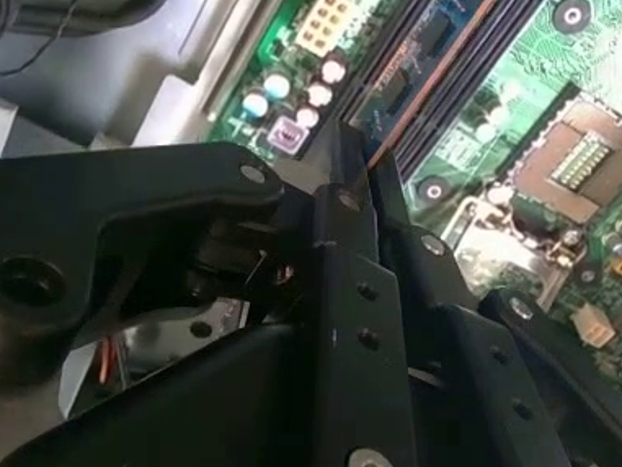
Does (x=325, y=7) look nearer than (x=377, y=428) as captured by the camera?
No

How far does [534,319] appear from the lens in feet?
0.375

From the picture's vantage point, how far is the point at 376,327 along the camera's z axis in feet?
0.283

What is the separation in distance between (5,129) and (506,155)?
0.160 metres

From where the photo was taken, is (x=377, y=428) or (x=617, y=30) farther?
(x=617, y=30)

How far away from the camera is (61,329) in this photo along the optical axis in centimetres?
6.8

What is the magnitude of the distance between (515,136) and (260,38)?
3.68 inches

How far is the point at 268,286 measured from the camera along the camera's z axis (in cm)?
11.2

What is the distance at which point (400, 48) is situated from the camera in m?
0.198

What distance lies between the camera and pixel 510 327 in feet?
0.359

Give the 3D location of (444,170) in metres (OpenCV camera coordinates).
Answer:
(0.048, -0.023, 0.229)

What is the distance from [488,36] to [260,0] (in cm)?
7.4

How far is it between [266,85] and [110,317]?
124mm

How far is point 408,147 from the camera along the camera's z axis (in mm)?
218

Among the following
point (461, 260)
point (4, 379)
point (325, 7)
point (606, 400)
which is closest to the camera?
point (4, 379)

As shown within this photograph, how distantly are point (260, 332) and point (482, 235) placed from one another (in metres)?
0.165

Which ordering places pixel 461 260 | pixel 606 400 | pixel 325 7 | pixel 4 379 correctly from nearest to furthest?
pixel 4 379
pixel 606 400
pixel 325 7
pixel 461 260

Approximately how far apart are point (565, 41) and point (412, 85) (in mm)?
52

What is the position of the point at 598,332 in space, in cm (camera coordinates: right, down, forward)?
(11.4, 3.9, 25.5)

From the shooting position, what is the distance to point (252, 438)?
0.236 feet

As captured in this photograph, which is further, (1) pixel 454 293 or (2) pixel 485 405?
(1) pixel 454 293

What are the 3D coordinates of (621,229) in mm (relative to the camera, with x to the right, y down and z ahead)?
(117, -2, 239)

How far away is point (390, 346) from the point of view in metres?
0.084
